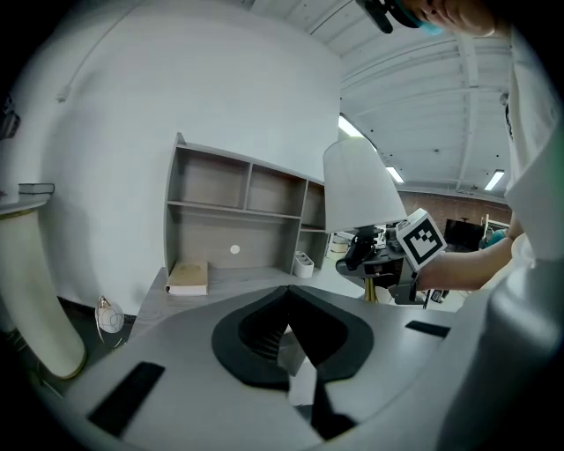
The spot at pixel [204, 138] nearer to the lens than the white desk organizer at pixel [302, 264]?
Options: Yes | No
Yes
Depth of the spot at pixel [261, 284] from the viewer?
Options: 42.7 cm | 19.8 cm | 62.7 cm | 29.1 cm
62.7 cm
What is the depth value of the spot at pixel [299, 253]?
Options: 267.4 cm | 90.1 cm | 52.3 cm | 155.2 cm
90.1 cm
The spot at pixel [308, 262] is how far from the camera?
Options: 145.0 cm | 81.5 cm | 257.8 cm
81.5 cm
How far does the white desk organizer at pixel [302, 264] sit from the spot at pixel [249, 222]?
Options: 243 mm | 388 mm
388 mm
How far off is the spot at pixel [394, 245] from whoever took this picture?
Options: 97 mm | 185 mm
185 mm
